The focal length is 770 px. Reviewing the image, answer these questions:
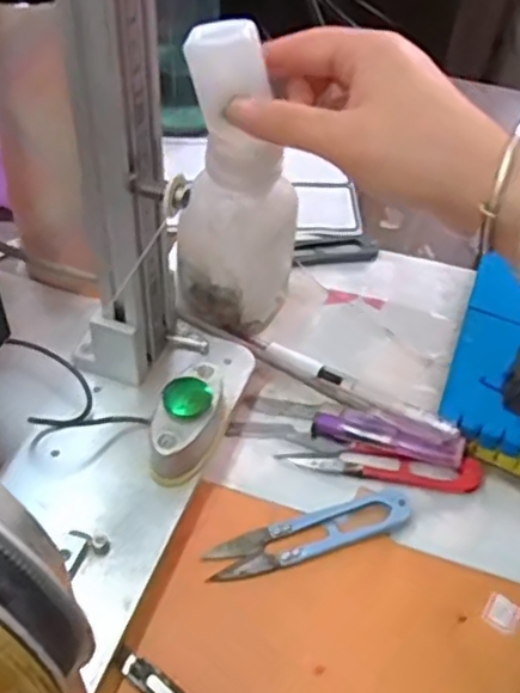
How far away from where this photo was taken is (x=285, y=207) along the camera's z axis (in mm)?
435

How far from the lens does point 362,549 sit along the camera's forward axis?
373mm

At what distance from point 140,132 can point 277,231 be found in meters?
0.137

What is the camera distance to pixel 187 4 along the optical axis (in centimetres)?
52.2

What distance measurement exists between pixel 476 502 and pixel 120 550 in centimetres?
17.9

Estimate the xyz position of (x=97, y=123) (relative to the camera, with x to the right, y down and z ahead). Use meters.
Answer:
(-0.064, -0.088, 0.303)

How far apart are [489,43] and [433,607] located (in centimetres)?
121.1

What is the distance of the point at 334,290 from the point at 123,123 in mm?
222

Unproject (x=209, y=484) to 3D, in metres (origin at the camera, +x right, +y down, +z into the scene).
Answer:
(-0.026, 0.070, 0.396)

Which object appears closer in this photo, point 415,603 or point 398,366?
point 415,603

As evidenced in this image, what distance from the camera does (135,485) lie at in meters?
0.374

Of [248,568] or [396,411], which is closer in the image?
[248,568]

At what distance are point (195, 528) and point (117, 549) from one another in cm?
4.3

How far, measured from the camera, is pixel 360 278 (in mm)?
502

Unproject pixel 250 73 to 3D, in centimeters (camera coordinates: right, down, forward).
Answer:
(-0.4, -12.5, 34.9)

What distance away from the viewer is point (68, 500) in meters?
0.369

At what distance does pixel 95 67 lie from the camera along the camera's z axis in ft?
0.940

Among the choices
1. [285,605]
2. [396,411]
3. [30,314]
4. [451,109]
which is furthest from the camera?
[30,314]

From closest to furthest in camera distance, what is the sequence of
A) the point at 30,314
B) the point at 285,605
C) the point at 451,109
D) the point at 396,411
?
1. the point at 451,109
2. the point at 285,605
3. the point at 396,411
4. the point at 30,314

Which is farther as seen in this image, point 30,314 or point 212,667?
point 30,314

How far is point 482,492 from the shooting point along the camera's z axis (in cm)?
40.0

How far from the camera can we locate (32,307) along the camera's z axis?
45.7 cm

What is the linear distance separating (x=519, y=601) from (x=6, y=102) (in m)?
0.338
